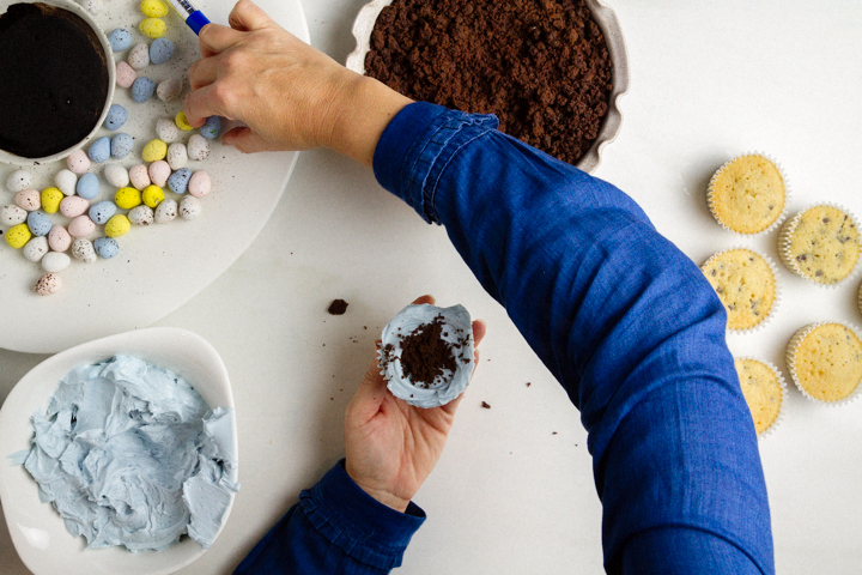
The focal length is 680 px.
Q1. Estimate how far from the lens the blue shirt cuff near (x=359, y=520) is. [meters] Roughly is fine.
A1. 0.52m.

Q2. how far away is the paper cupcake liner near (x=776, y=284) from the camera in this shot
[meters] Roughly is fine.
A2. 0.60m.

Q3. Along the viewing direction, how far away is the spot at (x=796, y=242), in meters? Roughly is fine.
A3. 0.59m.

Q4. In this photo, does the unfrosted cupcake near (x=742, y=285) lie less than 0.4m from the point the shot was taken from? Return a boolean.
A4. False

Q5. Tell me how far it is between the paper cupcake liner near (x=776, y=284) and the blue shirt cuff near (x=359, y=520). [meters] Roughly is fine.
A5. 0.41m.

